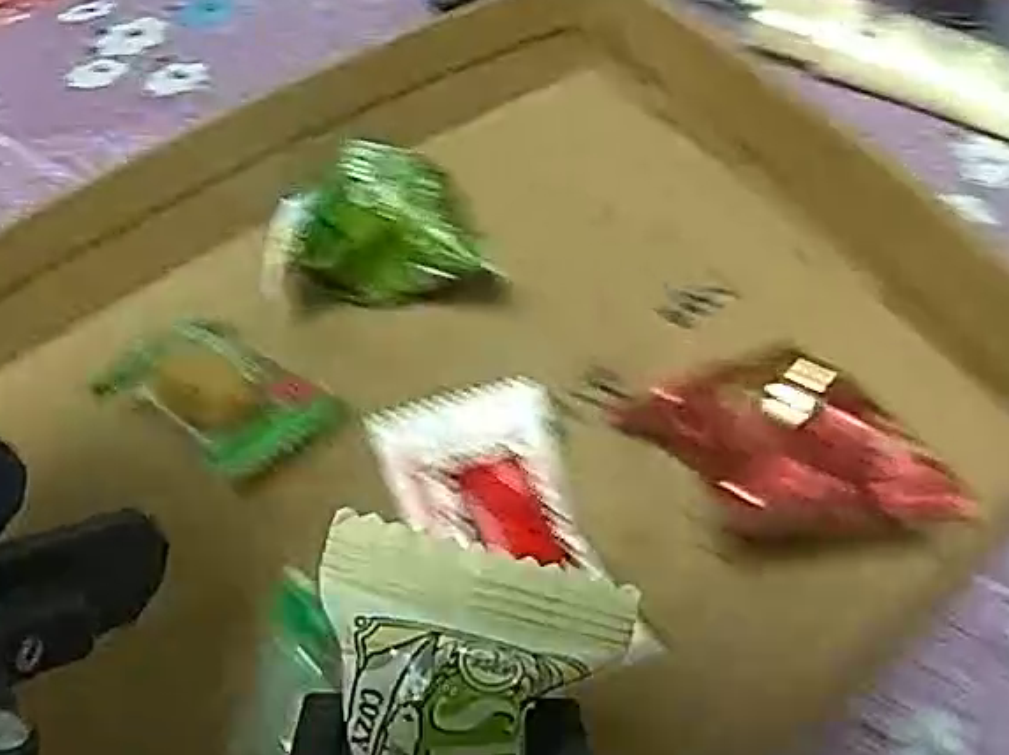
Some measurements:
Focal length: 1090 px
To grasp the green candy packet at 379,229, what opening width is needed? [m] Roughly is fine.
0.05 m

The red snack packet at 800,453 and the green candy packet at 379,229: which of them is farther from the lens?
the green candy packet

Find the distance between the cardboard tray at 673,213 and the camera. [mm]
289 mm

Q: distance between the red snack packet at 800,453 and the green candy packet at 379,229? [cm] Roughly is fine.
11 cm

